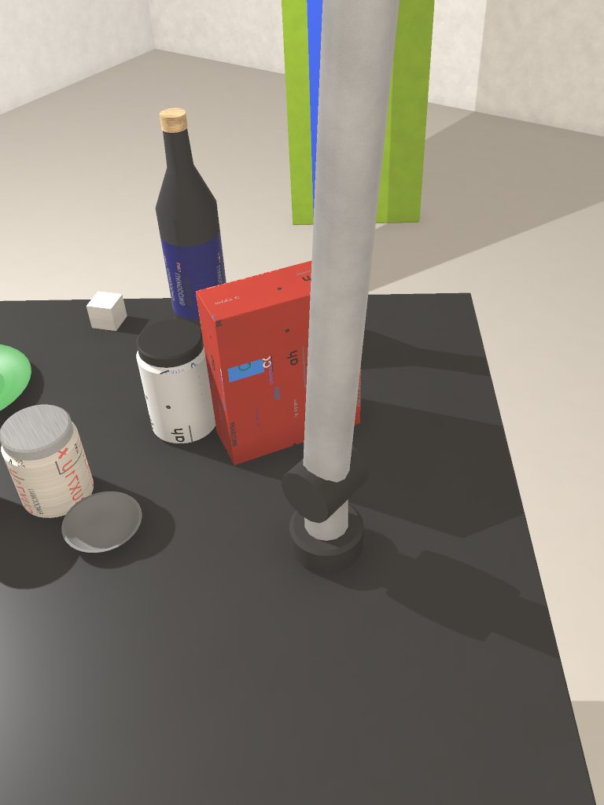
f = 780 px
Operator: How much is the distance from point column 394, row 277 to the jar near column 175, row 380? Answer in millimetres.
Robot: about 2031 mm
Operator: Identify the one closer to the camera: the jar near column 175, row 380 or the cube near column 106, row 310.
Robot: the jar
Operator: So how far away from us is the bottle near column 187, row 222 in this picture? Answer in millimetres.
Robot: about 942 mm
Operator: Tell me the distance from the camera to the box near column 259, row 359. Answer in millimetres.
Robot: about 806 mm
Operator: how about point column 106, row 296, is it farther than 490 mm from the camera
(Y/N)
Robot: Y
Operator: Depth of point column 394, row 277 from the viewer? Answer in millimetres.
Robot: about 2778 mm
